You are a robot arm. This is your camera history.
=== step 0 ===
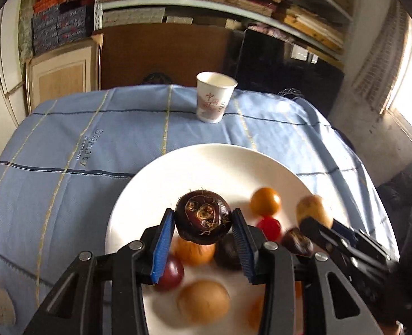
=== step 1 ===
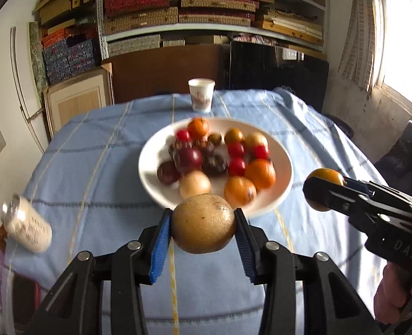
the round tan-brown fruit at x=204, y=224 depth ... 0.10 m
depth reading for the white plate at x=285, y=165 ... 0.27 m
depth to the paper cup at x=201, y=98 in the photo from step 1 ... 0.44 m
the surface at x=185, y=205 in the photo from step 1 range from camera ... 0.11 m
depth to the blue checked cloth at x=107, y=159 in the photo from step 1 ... 0.32 m
